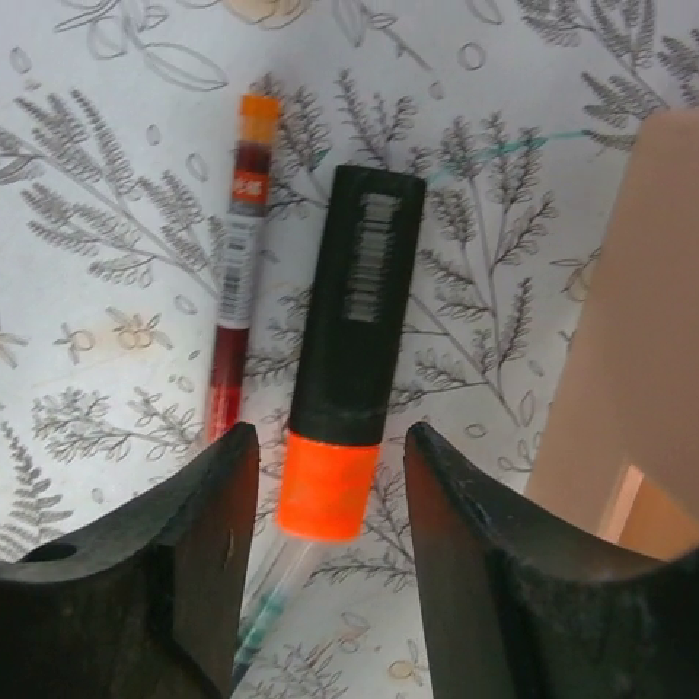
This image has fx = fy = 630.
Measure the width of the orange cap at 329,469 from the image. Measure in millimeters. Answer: Approximately 25mm.
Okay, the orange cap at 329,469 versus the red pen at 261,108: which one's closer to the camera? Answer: Going with the red pen.
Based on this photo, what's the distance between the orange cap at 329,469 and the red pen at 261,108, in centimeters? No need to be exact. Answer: Estimated: 10cm.
